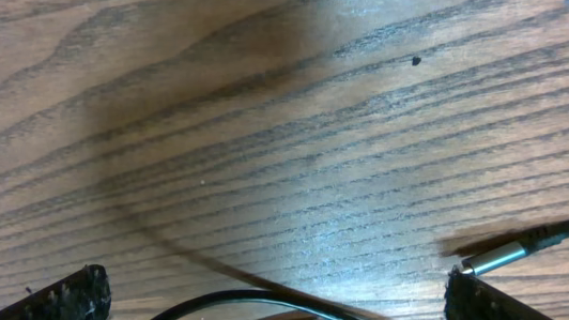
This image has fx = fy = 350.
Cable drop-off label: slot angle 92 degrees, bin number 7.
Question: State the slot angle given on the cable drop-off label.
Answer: The slot angle is 92 degrees.

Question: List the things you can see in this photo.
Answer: A black cable, a plug with a metal tip, two dark gripper tips and a small dark speck are on or above a wood-grain surface.

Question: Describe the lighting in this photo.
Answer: Soft light with a glare and some shadows

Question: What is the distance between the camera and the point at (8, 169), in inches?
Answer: about 5.3 inches

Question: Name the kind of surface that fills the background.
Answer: A brown surface with wood grain

